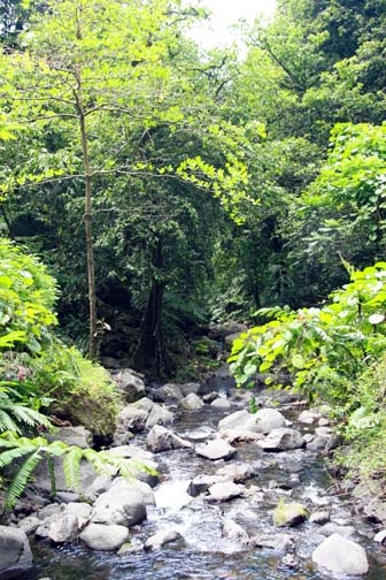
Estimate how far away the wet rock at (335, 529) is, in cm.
478.1
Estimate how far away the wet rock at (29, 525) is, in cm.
472.5
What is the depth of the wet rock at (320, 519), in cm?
503.1
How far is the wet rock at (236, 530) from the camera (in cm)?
486.3
